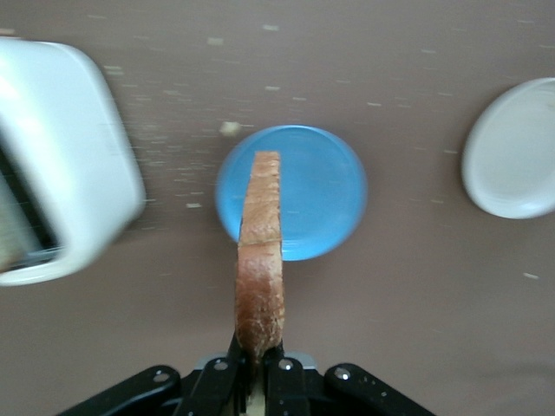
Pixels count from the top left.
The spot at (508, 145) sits 46.6 cm from the camera.
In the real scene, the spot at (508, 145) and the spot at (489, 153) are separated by 2.8 cm, point to point.
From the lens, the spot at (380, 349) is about 61.1 cm away.
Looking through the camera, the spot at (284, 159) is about 45.6 cm away.
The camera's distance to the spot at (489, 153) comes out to 46.8 cm.
